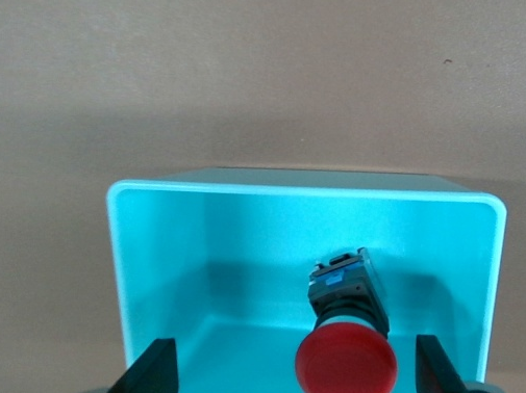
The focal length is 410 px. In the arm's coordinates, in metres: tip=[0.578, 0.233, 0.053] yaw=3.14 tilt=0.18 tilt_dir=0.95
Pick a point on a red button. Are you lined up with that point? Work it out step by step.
Red button: at (345, 360)
Spot straight below the gripper: (298, 346)
Gap right in the picture: about 0.020 m
Gap up in the picture: about 0.007 m, ignoring height (the point only appears below the landing spot because of the viewpoint)
Picture right, in the arm's axes = (cos(yaw), sin(yaw)) = (cos(3.14), sin(3.14)) = (-1.000, 0.002)
Picture up, in the arm's axes = (-sin(yaw), cos(yaw)) = (-0.002, -1.000)
Move = gap right * picture right + gap up * picture up = 0.020 * (-1.000, 0.002) + 0.007 * (-0.002, -1.000) = (-0.020, -0.007) m
Target = tip + move = (0.578, 0.233) + (-0.020, -0.007) = (0.558, 0.226) m
Distance to move = sqrt((-0.020)^2 + (-0.007)^2) = 0.021 m
Lined up (within 0.02 m)? 0.021 >= 0.02, so no
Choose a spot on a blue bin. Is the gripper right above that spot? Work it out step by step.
Blue bin: at (218, 246)
Spot straight below the gripper: (298, 346)
Gap right in the picture: about -0.055 m
Gap up in the picture: about 0.019 m
Picture right, in the arm's axes = (cos(yaw), sin(yaw)) = (cos(3.14), sin(3.14)) = (-1.000, 0.002)
Picture up, in the arm's axes = (-sin(yaw), cos(yaw)) = (-0.002, -1.000)
Move = gap right * picture right + gap up * picture up = -0.055 * (-1.000, 0.002) + 0.019 * (-0.002, -1.000) = (0.055, -0.019) m
Target = tip + move = (0.578, 0.233) + (0.055, -0.019) = (0.633, 0.214) m
Distance to move = sqrt(0.055^2 + (-0.019)^2) = 0.058 m
Lined up (within 0.02 m)? 0.058 >= 0.02, so no
